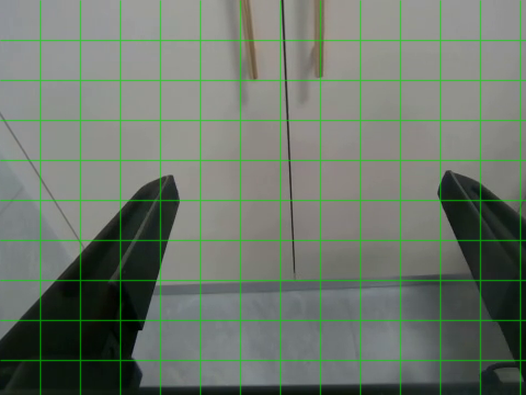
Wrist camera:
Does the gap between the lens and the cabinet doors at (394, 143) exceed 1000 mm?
no

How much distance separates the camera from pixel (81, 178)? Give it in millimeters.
574 mm

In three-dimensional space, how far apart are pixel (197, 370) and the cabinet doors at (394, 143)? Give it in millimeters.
574 mm

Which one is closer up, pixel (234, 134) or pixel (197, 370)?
pixel (234, 134)

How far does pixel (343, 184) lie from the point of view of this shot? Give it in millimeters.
571 mm

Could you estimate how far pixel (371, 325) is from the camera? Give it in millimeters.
754 mm

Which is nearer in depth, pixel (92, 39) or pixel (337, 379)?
pixel (92, 39)

